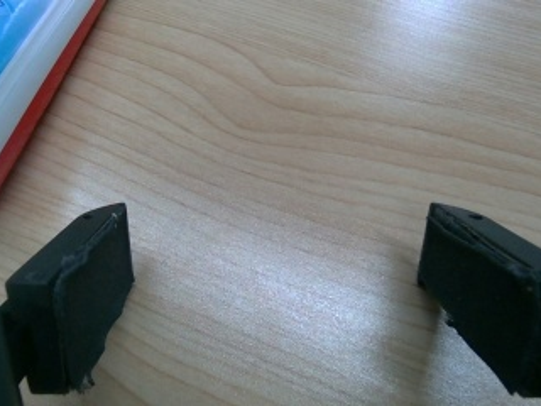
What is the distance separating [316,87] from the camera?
0.139m

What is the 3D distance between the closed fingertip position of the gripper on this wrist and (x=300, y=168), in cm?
2.2

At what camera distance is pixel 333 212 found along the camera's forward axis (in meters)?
0.115

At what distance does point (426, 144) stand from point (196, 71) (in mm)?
88

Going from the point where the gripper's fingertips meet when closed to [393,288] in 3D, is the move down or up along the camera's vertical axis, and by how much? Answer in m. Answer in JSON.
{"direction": "down", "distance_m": 0.017}

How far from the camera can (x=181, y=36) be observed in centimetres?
15.0

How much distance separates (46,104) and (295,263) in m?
0.098

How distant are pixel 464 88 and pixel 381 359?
0.105 m

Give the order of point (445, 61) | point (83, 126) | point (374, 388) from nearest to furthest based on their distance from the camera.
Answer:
point (374, 388)
point (83, 126)
point (445, 61)

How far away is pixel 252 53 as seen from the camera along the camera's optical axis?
147mm

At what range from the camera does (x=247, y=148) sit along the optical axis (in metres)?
0.125

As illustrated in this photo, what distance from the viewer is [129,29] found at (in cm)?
15.0

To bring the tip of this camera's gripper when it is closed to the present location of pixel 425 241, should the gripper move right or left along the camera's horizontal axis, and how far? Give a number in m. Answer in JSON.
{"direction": "right", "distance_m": 0.036}

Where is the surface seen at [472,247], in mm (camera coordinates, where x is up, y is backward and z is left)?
(-8, -72, -38)

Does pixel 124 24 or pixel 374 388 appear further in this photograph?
pixel 124 24

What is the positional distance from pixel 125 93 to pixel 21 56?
36 mm

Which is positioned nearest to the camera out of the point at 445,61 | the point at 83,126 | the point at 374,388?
the point at 374,388

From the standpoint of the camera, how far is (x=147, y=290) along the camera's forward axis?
0.329 ft

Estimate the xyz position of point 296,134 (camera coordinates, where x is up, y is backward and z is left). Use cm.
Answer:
(2.4, -12.8, -0.9)

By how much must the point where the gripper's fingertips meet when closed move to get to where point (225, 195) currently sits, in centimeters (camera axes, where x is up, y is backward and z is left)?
(0.9, -0.3, 1.5)

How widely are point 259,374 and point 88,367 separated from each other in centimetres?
4.3

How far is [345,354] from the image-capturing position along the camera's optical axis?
0.096 meters

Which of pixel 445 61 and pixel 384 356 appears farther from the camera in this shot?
pixel 445 61

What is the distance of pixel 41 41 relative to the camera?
0.113 metres

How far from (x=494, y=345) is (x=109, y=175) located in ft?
0.361

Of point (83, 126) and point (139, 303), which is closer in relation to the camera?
point (139, 303)

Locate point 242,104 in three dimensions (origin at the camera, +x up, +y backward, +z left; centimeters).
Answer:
(3.6, -13.4, 1.0)
